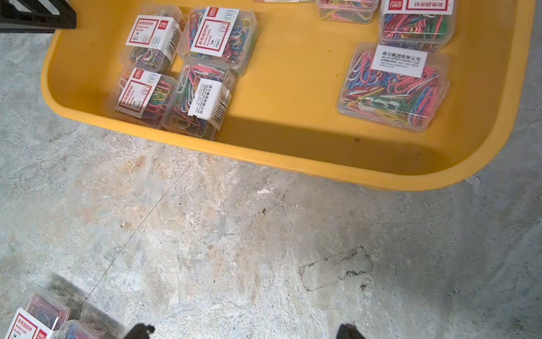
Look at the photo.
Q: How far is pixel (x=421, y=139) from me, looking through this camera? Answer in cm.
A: 23.3cm.
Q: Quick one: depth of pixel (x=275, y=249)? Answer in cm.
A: The depth is 23.0cm.
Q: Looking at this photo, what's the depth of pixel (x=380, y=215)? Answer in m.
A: Close to 0.226m.
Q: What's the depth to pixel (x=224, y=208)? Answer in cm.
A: It's roughly 24.5cm from the lens.
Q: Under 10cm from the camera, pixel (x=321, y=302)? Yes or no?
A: No.
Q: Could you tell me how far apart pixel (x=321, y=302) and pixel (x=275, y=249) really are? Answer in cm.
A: Around 5.2cm, point to point.
